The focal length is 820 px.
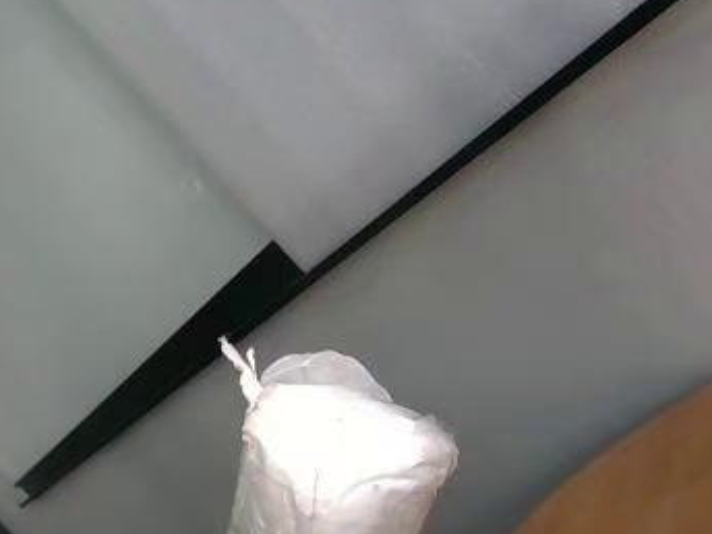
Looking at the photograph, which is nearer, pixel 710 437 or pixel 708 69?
pixel 708 69

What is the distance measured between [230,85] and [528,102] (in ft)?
0.84

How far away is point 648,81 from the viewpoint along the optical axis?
0.53m

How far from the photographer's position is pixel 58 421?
4.673ft

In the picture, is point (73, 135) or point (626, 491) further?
point (73, 135)

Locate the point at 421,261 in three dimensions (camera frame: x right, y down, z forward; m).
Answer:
(0.056, -0.003, 0.723)

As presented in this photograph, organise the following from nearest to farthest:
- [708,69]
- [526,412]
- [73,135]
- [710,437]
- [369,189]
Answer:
[708,69] → [710,437] → [369,189] → [526,412] → [73,135]

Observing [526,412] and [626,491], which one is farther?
[526,412]

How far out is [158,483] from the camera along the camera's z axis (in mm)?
1356

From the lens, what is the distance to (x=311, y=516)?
0.18 meters

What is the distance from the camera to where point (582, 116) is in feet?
1.86

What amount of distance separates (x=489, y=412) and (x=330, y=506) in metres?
0.64

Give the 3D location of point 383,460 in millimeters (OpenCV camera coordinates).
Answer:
(6, 43, 178)

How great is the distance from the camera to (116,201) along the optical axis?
0.91m

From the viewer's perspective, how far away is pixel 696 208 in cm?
56.1

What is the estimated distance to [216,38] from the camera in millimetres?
665

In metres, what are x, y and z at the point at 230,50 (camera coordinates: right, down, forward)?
(-0.100, -0.170, 0.664)

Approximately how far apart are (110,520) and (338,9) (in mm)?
1346

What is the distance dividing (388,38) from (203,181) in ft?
0.95

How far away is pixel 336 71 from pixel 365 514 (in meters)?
0.49

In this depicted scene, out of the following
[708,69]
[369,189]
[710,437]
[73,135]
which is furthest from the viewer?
[73,135]

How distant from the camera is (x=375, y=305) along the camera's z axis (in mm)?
787

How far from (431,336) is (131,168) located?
0.36m
